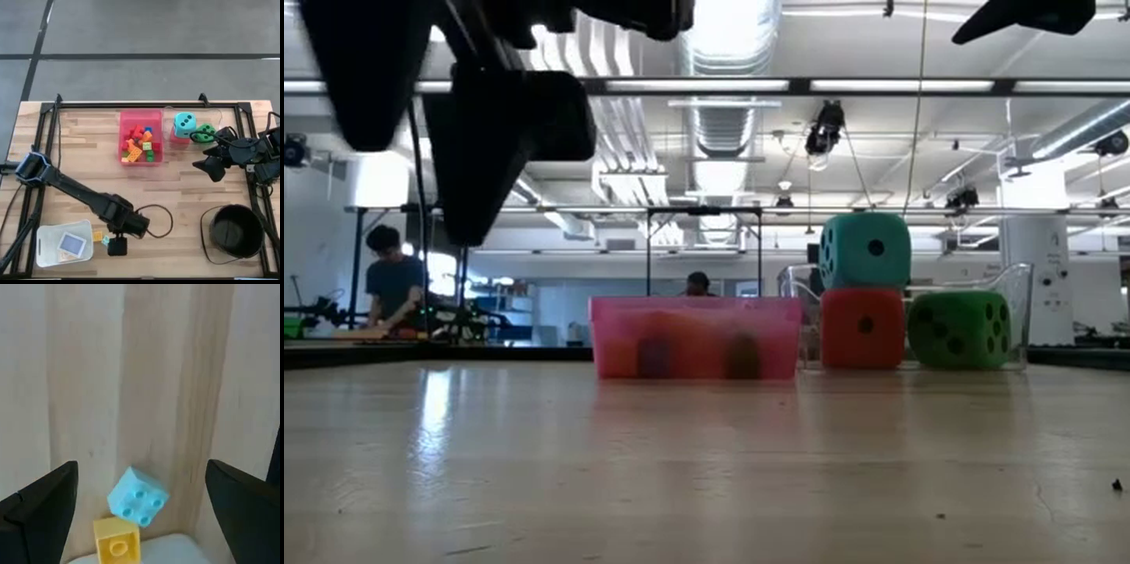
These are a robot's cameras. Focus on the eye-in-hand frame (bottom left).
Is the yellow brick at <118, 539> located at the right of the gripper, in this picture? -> no
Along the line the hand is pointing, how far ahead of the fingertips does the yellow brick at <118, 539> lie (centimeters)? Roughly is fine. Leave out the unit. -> 5
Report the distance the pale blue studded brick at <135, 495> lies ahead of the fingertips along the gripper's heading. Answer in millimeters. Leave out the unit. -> 53
